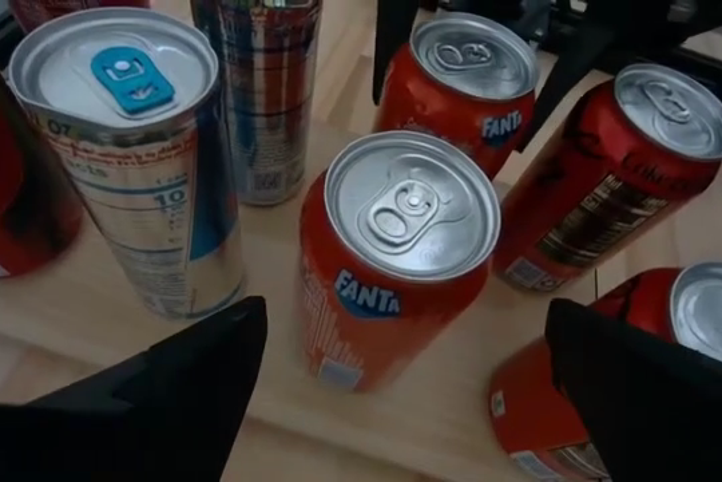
### Seen from behind a backlit sign showing this photo, does the silver-blue can at pixel (115,75) appear to the right or left of the red can at pixel (626,165)?
[a] right
[b] left
a

### Pushing the silver-blue can at pixel (115,75) away from the red can at pixel (626,165): right or left, camera view?
[a] right
[b] left
b

### Suppose the silver-blue can at pixel (115,75) and the red can at pixel (626,165) were shifted, keeping their distances from the camera, so it looked straight through both. Which would be in front, the silver-blue can at pixel (115,75) or the red can at pixel (626,165)?
[a] the red can
[b] the silver-blue can
b

